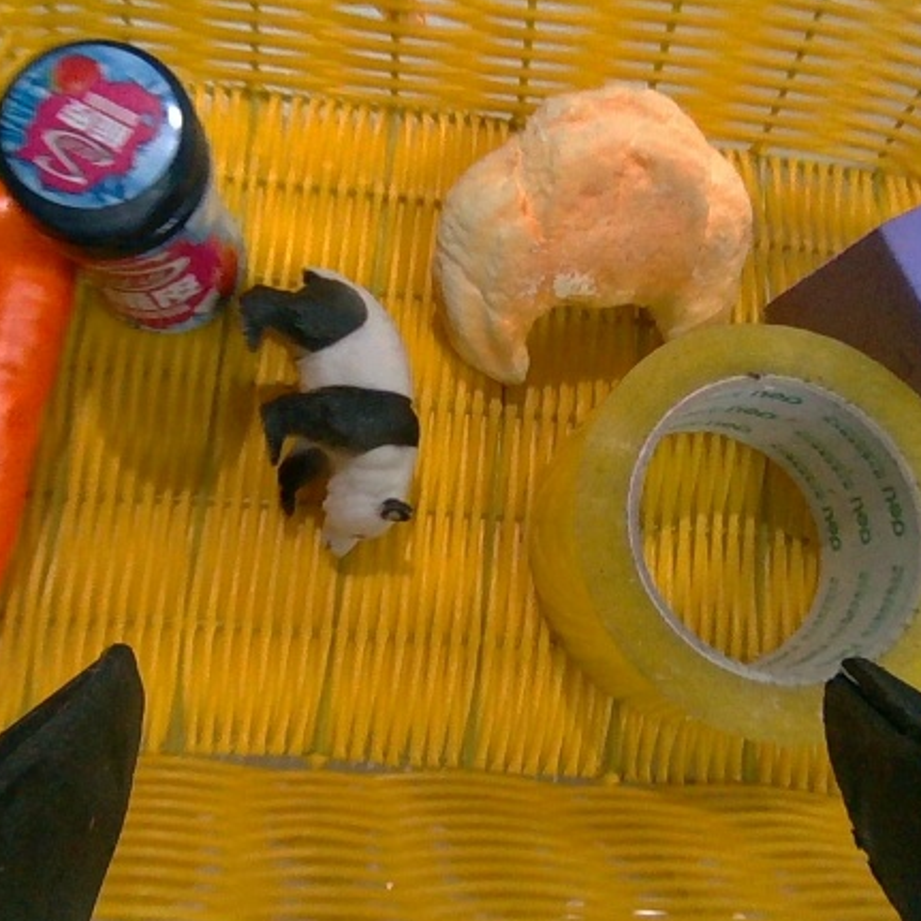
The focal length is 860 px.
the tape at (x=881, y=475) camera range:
0.228 meters
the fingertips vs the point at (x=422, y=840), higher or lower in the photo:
higher
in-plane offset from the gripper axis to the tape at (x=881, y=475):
right 0.122 meters; down 0.038 meters
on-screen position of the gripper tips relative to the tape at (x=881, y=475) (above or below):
below
